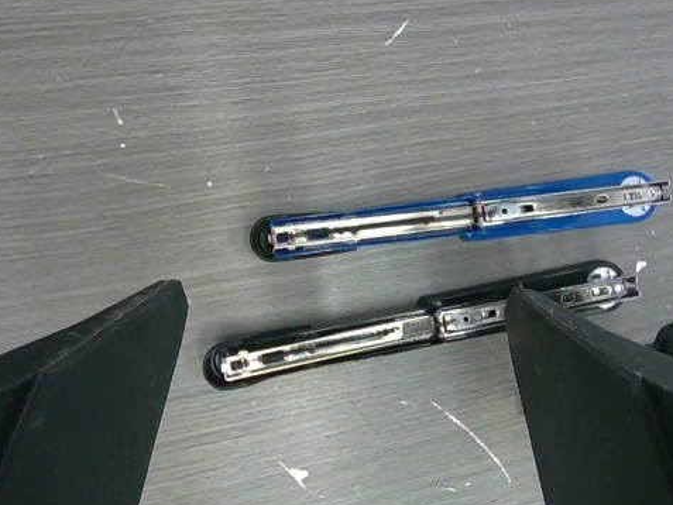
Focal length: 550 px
Input: Let me know the depth of point (447, 378). (in centimeters) No need to be exact.
Output: 37 cm.
Input: What's the distance to point (531, 232) from the camera position (centimeters)? No need to be exact.
Output: 37 cm.
Input: How far does point (284, 96) sit from point (354, 337) (centimeters)? No need to be exact.
Output: 16 cm.
Input: Estimate the distance from the camera to point (354, 337). (in centimeters) No need to be exact.
Output: 33 cm.
Input: Need depth of point (289, 43) from the camera. (in centimeters) No need to be exact.
Output: 35 cm.
Input: At what distance from the camera does point (440, 476) appear (centimeters)? No need to be exact.
Output: 37 cm.
Input: distance from camera to point (274, 124) (centimeters)? No need to be exact.
Output: 35 cm.
